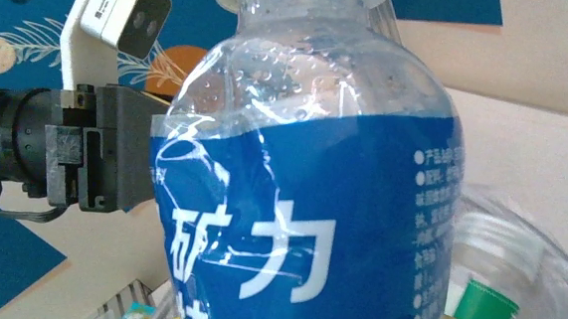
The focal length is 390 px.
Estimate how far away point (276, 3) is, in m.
0.07
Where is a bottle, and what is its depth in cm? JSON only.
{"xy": [307, 148], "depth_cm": 5.0}
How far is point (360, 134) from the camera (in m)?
0.05
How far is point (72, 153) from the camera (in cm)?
19.2
